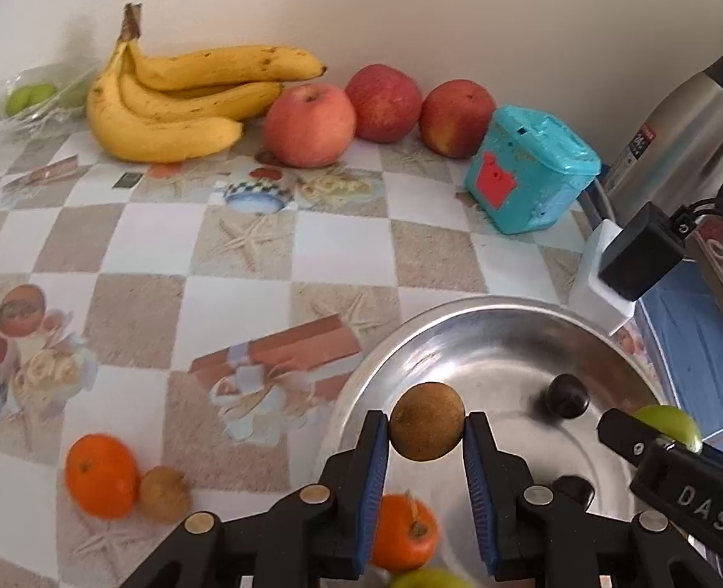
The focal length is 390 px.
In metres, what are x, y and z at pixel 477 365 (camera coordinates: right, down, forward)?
(0.067, 0.042, 0.215)

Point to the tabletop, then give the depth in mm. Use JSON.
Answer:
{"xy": [152, 243], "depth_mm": 227}

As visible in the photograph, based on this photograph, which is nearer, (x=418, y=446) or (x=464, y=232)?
(x=418, y=446)

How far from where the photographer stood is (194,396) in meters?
0.18

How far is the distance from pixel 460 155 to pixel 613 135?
0.27 metres

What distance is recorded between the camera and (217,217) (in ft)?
0.81

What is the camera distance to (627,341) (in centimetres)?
25.7

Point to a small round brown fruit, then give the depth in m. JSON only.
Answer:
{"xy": [427, 421], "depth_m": 0.106}

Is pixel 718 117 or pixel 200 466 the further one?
pixel 718 117

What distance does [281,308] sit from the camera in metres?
0.22

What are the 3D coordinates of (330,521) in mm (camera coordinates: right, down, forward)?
(-8, 47, 70)

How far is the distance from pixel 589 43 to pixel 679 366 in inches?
14.46

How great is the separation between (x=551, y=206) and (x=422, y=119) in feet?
0.48

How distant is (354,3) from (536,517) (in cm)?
41.3

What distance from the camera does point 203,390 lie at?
0.18m

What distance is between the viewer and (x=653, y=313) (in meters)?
0.28

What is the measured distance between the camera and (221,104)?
0.28 meters

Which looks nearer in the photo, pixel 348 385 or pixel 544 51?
pixel 348 385

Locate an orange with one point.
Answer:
(100, 475)

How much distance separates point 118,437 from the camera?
0.521 ft

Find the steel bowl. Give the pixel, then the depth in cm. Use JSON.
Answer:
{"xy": [408, 337], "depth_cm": 18.5}
